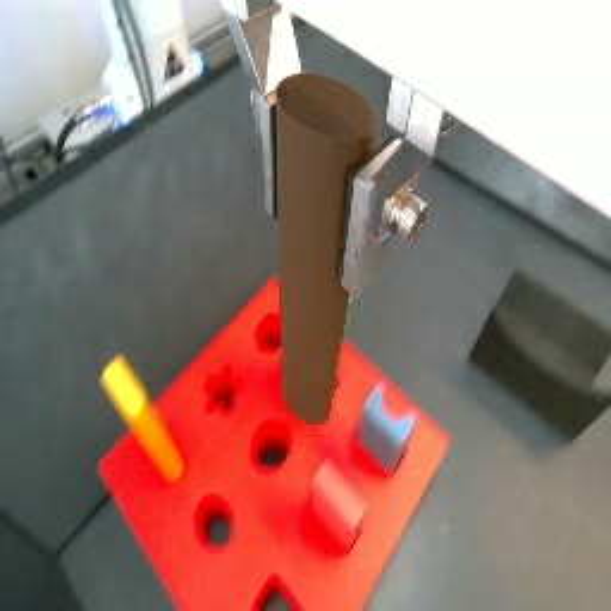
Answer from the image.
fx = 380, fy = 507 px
From the viewpoint of this photo, the surface at (526, 380) is 39 cm away.
The distance between the camera and the surface at (17, 344) comes out to 33 cm.
The surface at (173, 215) appears at a camera distance of 40 cm.
